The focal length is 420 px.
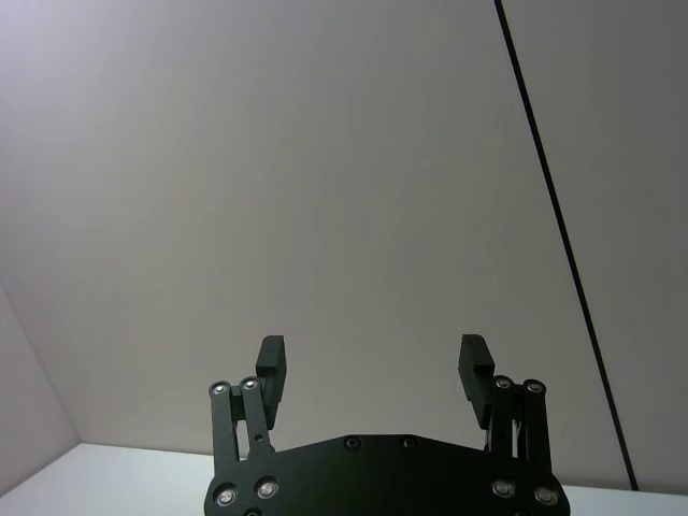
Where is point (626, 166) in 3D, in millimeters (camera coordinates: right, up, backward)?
(186, 61, -278)

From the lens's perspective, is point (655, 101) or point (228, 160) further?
point (228, 160)

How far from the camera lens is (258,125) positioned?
0.406 metres

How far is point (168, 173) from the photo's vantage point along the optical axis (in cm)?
48.7

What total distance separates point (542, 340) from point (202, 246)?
0.373 m

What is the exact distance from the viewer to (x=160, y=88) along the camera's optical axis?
0.451 meters

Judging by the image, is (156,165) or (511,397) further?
(156,165)

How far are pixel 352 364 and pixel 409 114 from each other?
0.258 meters

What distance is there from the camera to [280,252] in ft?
1.456

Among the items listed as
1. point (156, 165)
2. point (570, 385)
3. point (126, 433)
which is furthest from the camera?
point (126, 433)

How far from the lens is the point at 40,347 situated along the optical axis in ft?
2.659

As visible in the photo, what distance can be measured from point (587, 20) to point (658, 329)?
0.217 m

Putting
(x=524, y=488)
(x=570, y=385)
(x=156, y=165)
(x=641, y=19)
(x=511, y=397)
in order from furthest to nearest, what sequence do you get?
(x=156, y=165) → (x=570, y=385) → (x=641, y=19) → (x=511, y=397) → (x=524, y=488)

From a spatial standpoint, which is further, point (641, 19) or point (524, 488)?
point (641, 19)

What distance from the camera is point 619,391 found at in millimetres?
328

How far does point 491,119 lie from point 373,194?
0.114 metres

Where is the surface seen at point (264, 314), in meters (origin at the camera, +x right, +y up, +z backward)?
(-0.093, -0.065, -0.485)

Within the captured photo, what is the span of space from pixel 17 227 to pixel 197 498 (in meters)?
0.531

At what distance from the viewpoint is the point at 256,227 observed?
448 millimetres

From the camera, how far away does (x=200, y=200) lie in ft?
1.558

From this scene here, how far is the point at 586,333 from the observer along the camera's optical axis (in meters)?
0.325

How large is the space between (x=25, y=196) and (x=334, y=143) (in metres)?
0.566

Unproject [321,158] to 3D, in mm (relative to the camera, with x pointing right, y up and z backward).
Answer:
(-22, 91, -385)
